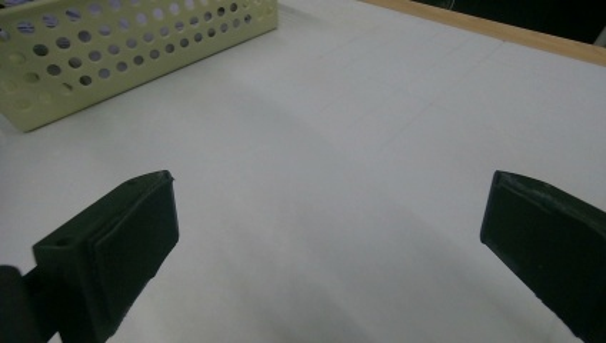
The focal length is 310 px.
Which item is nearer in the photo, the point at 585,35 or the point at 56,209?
the point at 56,209

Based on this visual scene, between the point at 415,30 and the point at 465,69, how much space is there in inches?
3.51

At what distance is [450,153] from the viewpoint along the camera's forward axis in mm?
208

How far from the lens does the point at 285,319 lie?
138 mm

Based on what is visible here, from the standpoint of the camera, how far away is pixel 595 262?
0.201 ft

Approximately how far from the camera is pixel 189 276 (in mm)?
154

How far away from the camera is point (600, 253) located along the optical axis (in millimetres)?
60

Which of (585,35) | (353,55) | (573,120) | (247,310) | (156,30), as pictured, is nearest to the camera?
(247,310)

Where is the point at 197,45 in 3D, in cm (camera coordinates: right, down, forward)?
(-10.0, -12.2, 29.8)

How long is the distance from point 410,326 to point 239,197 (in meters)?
0.113

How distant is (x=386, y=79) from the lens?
0.901 feet

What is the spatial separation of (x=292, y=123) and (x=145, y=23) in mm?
151

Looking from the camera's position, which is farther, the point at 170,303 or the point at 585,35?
the point at 585,35

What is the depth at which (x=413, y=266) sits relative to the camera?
0.504 feet

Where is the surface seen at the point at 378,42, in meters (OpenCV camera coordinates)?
(0.080, -0.136, 0.327)

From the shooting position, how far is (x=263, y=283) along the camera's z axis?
150 millimetres

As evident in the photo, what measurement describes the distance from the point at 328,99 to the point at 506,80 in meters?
0.157
